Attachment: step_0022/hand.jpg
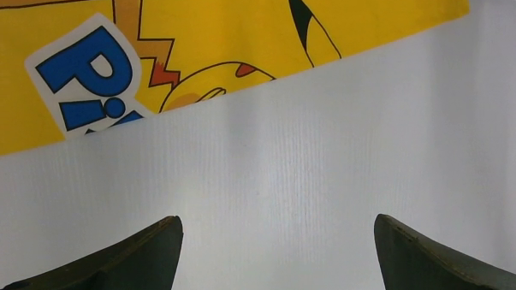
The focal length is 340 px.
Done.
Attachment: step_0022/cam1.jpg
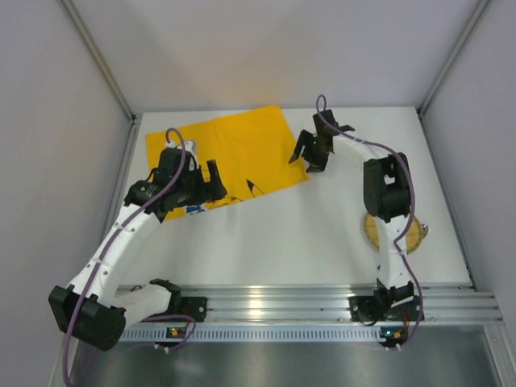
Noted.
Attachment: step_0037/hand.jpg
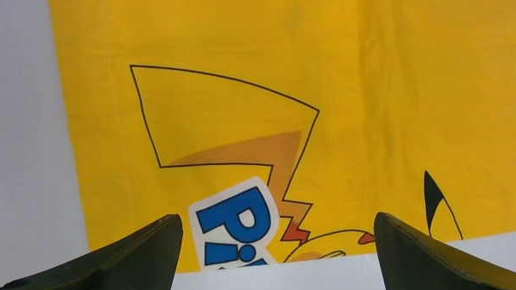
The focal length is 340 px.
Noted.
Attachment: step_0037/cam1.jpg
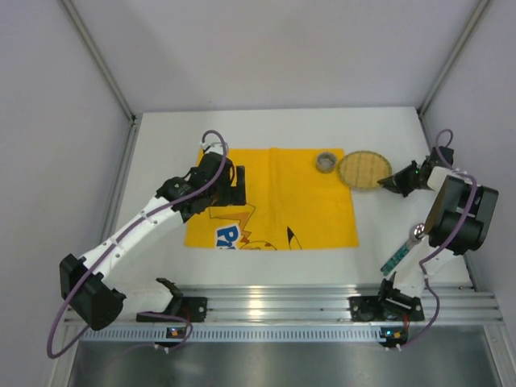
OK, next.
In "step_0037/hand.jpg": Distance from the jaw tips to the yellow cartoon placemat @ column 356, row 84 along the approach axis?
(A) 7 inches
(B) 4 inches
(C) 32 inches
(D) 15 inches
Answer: (A) 7 inches
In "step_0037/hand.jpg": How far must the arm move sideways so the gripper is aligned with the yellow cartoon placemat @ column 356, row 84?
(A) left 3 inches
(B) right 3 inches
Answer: (B) right 3 inches
